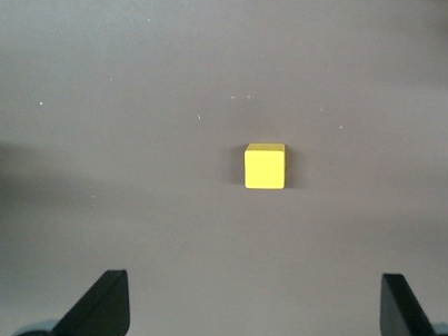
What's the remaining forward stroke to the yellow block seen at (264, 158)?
about 379 millimeters
